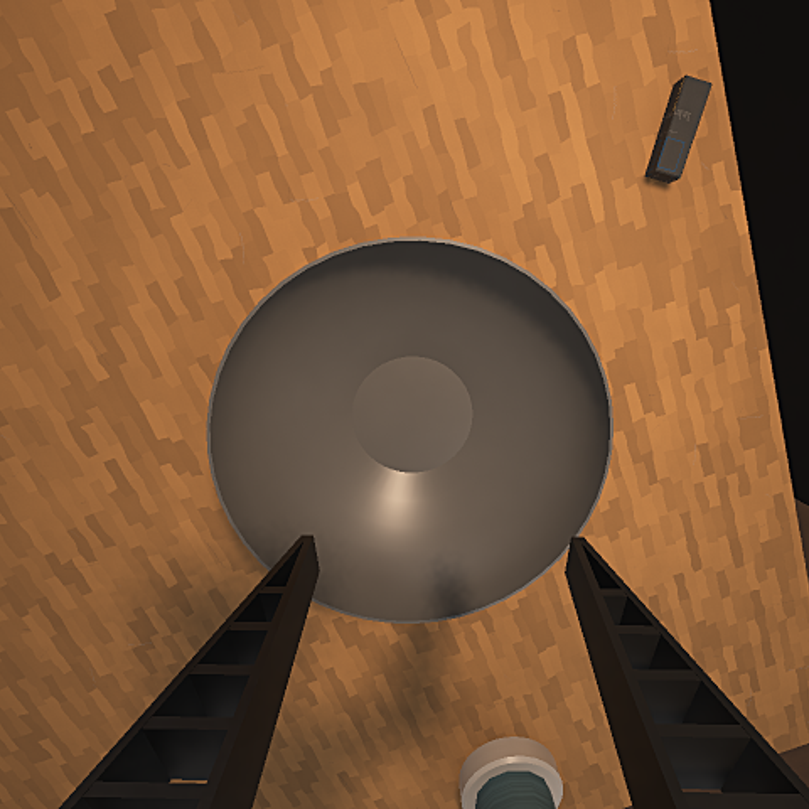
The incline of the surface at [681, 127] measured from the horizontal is 1 degree.
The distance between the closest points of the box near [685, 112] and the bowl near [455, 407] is 4.7 inches.
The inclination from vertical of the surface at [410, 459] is 90 degrees.
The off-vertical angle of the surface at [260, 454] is 40 degrees.
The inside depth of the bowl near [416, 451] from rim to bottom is 2.8 inches.
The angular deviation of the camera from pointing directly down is 14 degrees.
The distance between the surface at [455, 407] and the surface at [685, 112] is 9.0 inches.
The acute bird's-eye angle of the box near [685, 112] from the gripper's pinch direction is 76 degrees.
